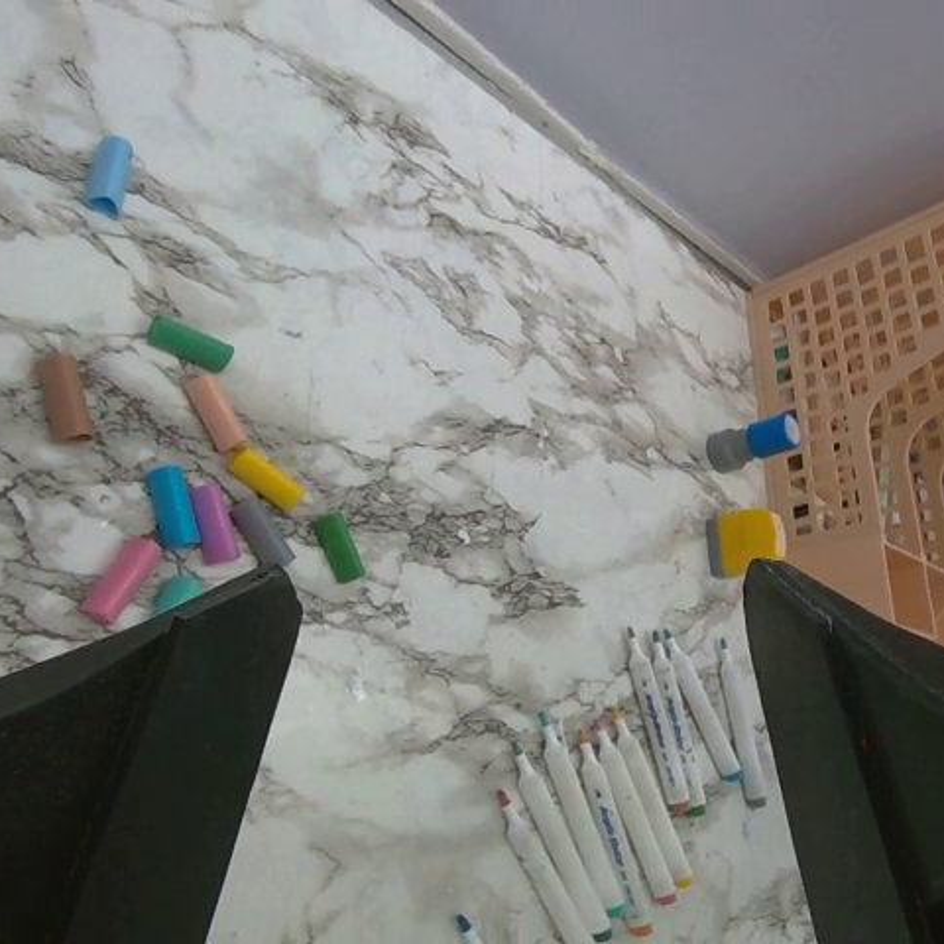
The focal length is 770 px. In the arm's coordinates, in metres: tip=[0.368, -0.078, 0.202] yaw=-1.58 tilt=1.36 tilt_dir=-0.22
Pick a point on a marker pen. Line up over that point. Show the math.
Marker pen: pixel (691, 683)
Spot straight below the gripper: (160, 685)
Error right in the picture ≈ 0.315 m
Error up in the picture ≈ 0.032 m
Picture right, in the arm's axes = (cos(yaw), sin(yaw)) = (cos(-1.58), sin(-1.58)) = (-0.009, -1.000)
Picture up, in the arm's axes = (-sin(yaw), cos(yaw)) = (1.000, -0.009)
Move = error right × picture right + error up × picture up = 0.315 × (-0.009, -1.000) + 0.032 × (1.000, -0.009) = (0.029, -0.315) m
New position = tip + move = (0.368, -0.078) + (0.029, -0.315) = (0.397, -0.393) m
Length of the move = √(0.029² + (-0.315)²) = 0.316 m
Lined up already (within 0.02 m)? 0.316 ≥ 0.02, so no
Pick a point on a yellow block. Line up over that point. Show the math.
Yellow block: pixel (248, 467)
Spot straight below the gripper: (160, 685)
Error right in the picture ≈ 0.015 m
Error up in the picture ≈ 0.085 m
Picture right, in the arm's axes = (cos(yaw), sin(yaw)) = (cos(-1.58), sin(-1.58)) = (-0.009, -1.000)
Picture up, in the arm's axes = (-sin(yaw), cos(yaw)) = (1.000, -0.009)
Move = error right × picture right + error up × picture up = 0.015 × (-0.009, -1.000) + 0.085 × (1.000, -0.009) = (0.085, -0.016) m
New position = tip + move = (0.368, -0.078) + (0.085, -0.016) = (0.453, -0.094) m
Length of the move = √(0.085² + (-0.016)²) = 0.086 m
Lined up already (within 0.02 m)? 0.086 ≥ 0.02, so no
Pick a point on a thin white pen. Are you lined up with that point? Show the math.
Thin white pen: pixel (730, 673)
Spot straight below the gripper: (160, 685)
Error right in the picture ≈ 0.367 m
Error up in the picture ≈ 0.044 m
Picture right, in the arm's axes = (cos(yaw), sin(yaw)) = (cos(-1.58), sin(-1.58)) = (-0.009, -1.000)
Picture up, in the arm's axes = (-sin(yaw), cos(yaw)) = (1.000, -0.009)
Move = error right × picture right + error up × picture up = 0.367 × (-0.009, -1.000) + 0.044 × (1.000, -0.009) = (0.041, -0.367) m
New position = tip + move = (0.368, -0.078) + (0.041, -0.367) = (0.409, -0.445) m
Length of the move = √(0.041² + (-0.367)²) = 0.369 m
Lined up (within 0.02 m)? 0.369 ≥ 0.02, so no
